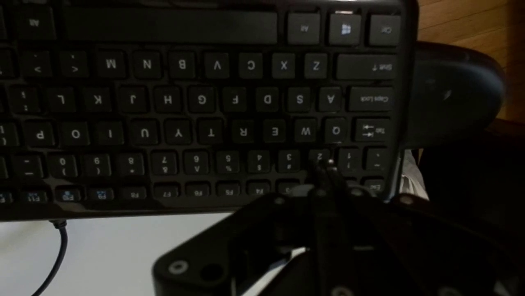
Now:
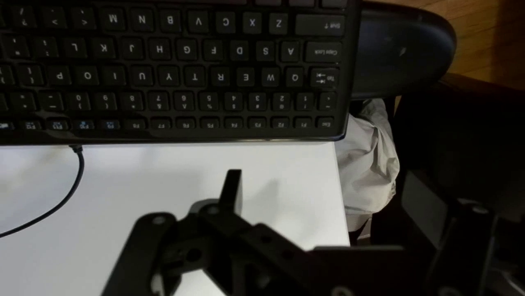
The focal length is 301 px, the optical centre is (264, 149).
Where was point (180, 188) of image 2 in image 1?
hidden
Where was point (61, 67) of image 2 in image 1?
[43, 124]
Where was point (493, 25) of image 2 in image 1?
[503, 66]
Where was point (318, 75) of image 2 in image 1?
[365, 126]
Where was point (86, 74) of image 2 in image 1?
[74, 132]
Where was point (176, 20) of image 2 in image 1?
[190, 64]
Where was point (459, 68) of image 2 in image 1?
hidden
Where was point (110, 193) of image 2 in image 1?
[99, 277]
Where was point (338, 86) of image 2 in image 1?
[388, 139]
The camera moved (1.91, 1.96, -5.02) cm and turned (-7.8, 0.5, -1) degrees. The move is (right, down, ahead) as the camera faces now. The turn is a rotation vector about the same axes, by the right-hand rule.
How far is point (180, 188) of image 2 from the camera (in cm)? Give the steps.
In image 1: hidden, so can't triangulate
Estimated depth ≈ 28.4 cm
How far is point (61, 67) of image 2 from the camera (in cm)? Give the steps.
In image 1: (43, 124)
Lens distortion: small
With the camera's turn undone = (43, 124) rotated by (7.8, -0.5, 1) degrees = (35, 78)
Parallax in x = 35 − 61 = -26 px
Pixels from centre = 35 − 264 = -229 px
Depth = (focal length × move right − pixels from centre × move ahead) / parallax = (301 × 1.91 − (-229) × (-5.02)) / (-26) = (574.91 − 1149.58) / (-26) = -574.67 / (-26) = 22.1 cm
